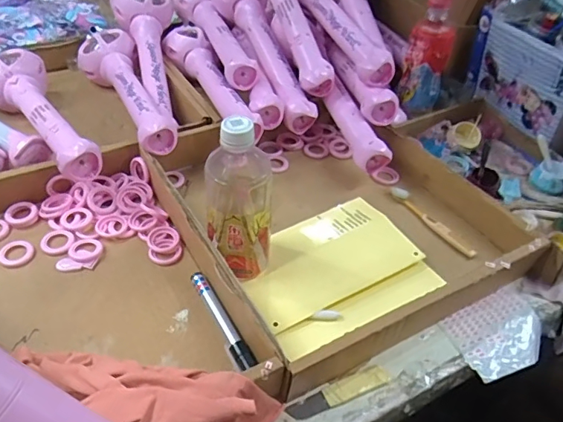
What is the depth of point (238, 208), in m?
0.458
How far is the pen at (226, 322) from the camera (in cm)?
48.1
